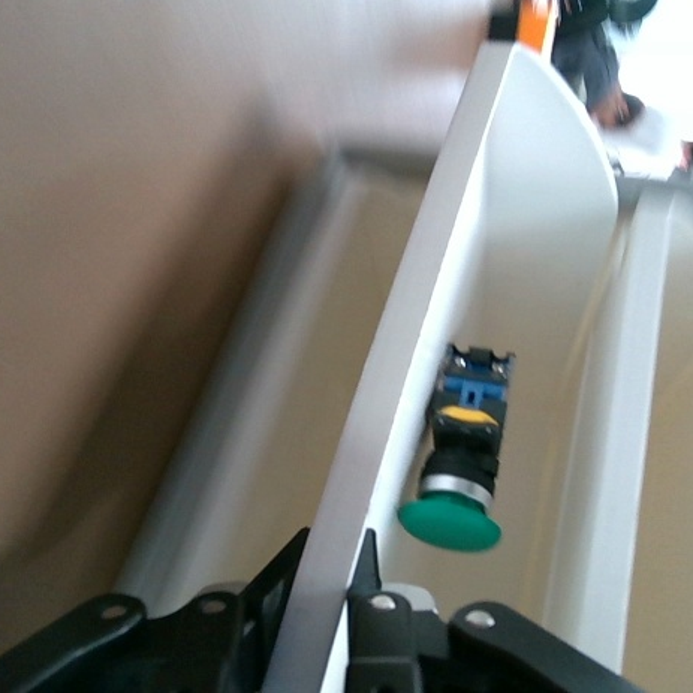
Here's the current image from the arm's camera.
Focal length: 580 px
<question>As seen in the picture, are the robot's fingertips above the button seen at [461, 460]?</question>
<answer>no</answer>
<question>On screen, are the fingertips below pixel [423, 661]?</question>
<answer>no</answer>
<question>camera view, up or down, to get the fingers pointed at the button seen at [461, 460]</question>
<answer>up</answer>
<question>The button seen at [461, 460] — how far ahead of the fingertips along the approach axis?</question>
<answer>0.038 metres</answer>
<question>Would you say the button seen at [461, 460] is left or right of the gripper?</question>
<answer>right</answer>
